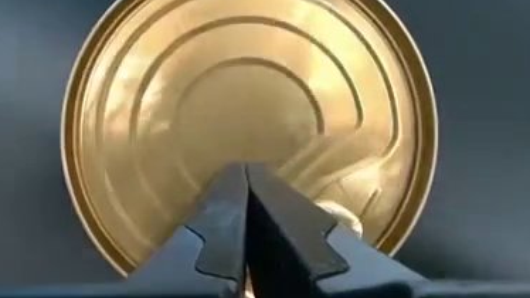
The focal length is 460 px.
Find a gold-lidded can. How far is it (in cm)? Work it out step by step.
Position in the image: (250, 63)
Edges: (63, 118), (432, 91)
Span in the image = √((432 − 63)² + (118 − 91)²) = 370 px
Actual span ≈ 9.2 cm
Depth = focal length × actual span / span in the image = 460 × 9.2 / 370 = 11.4 cm
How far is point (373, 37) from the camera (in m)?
0.114
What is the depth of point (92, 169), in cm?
11.0
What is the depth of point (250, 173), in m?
0.099
